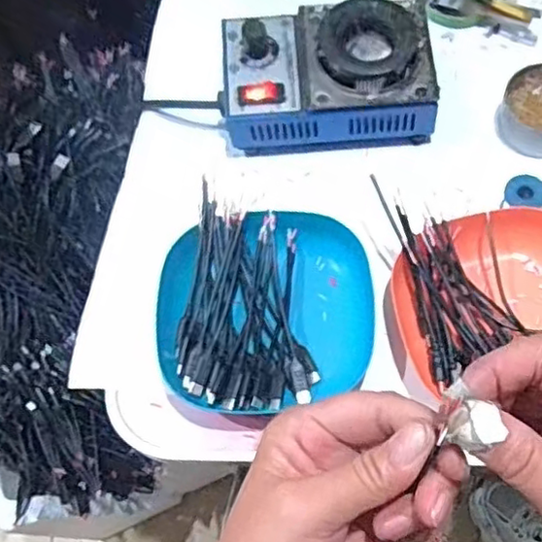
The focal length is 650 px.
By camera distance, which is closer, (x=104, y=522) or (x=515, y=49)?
(x=515, y=49)

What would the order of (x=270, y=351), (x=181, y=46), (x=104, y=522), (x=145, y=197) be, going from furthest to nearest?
(x=104, y=522), (x=181, y=46), (x=145, y=197), (x=270, y=351)

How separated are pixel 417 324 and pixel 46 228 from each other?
0.519 meters

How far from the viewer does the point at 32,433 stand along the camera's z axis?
73.0 cm

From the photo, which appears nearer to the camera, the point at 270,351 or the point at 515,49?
the point at 270,351

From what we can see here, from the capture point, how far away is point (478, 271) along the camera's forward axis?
0.448m

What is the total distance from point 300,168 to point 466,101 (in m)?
0.139

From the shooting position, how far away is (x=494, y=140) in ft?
1.632

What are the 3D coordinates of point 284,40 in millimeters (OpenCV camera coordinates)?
(14, -161, 517)

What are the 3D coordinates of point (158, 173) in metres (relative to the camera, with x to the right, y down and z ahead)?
(-0.078, -0.067, 0.530)

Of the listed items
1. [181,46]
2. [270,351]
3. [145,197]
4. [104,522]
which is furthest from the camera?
[104,522]

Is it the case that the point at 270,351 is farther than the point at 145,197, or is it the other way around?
the point at 145,197

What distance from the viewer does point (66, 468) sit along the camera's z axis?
71.9cm

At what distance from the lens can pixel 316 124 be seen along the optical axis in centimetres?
49.4

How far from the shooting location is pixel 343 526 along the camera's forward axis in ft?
0.753

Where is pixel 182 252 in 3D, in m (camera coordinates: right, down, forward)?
(-0.056, -0.009, 0.458)

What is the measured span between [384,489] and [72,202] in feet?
2.173

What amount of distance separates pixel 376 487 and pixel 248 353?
0.698 feet

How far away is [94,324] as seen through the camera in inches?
18.71

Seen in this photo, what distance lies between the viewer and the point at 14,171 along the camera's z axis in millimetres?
810

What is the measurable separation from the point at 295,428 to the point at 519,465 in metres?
0.089

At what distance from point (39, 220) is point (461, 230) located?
530 mm

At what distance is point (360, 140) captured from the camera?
0.501 metres
